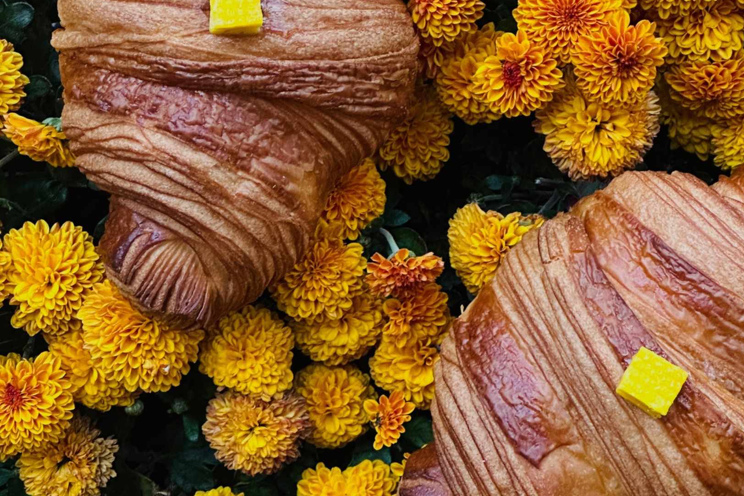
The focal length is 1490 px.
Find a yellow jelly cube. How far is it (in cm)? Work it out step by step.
Location: (651, 382)
Opposite edges: (627, 367), (675, 398)
Apparent size = √((675 - 627)² + (398 - 367)²) = 57 px
Physical size ≈ 1.5 cm
Distance = focal length × physical size / apparent size = 1490 × 1.5 / 57 = 39.2 cm
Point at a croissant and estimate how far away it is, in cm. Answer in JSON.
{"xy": [201, 90], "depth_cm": 40.7}
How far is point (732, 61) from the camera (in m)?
0.441
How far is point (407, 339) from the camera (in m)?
0.446
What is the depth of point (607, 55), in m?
0.420
